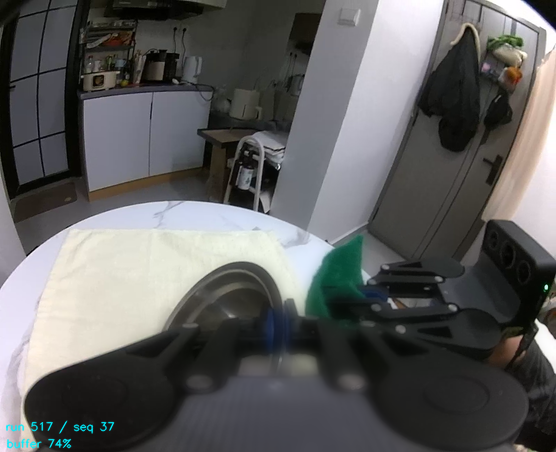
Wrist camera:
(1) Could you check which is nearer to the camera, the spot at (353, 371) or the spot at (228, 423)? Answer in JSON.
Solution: {"answer": "spot at (228, 423)"}
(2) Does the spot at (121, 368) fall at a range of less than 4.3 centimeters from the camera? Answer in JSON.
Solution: {"answer": false}
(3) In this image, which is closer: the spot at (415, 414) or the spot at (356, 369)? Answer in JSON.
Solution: {"answer": "spot at (415, 414)"}
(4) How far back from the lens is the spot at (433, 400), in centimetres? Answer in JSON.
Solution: {"answer_cm": 4.8}
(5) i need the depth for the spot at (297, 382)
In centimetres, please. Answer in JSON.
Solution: {"answer_cm": 6.2}
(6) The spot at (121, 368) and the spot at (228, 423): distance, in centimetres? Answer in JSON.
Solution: {"answer_cm": 3.5}
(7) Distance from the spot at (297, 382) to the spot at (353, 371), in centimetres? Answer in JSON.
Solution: {"answer_cm": 1.7}
